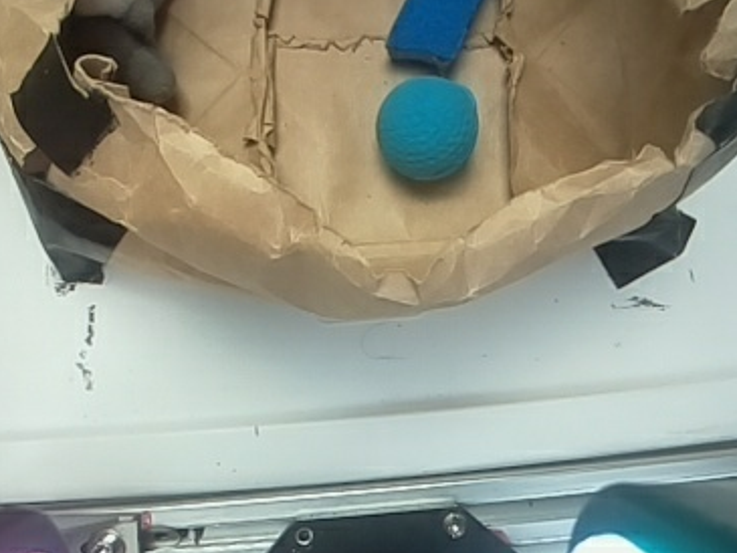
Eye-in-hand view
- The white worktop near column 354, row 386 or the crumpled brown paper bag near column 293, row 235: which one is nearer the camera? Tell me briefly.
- The crumpled brown paper bag is in front.
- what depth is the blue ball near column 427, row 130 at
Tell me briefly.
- Close to 25.7 centimeters.
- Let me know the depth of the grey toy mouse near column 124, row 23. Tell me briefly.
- Depth: 25.8 centimeters.
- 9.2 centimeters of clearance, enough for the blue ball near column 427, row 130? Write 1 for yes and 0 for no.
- 1
